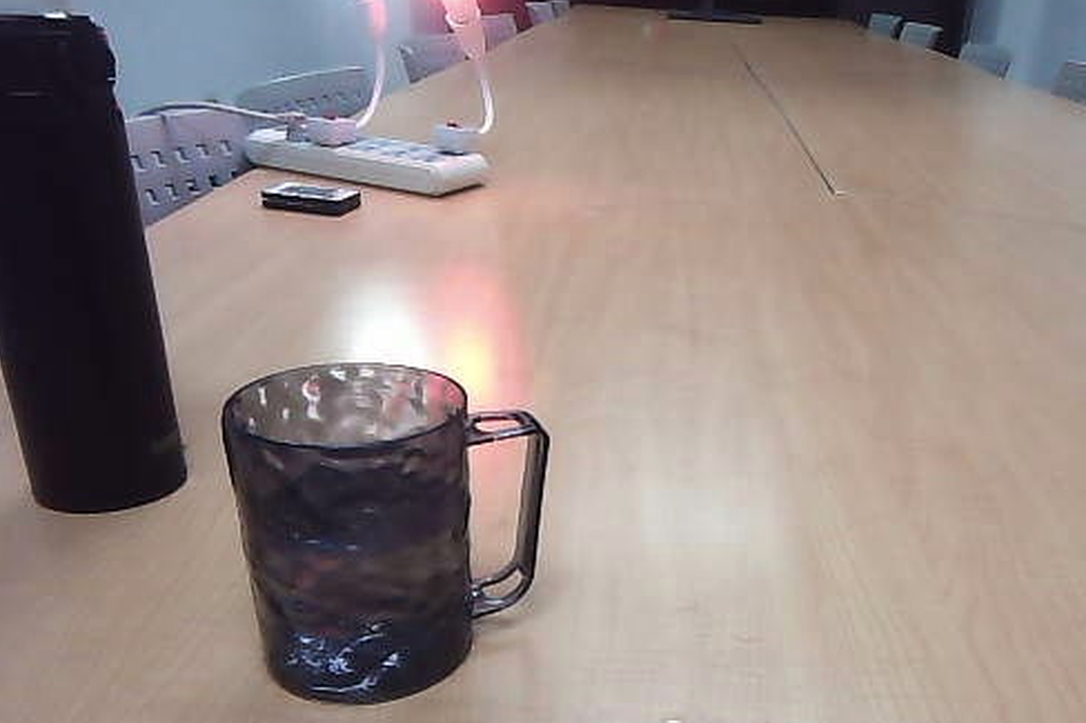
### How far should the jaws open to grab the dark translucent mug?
Looks like 4.1 inches.

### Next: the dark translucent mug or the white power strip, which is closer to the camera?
I'd say the dark translucent mug.

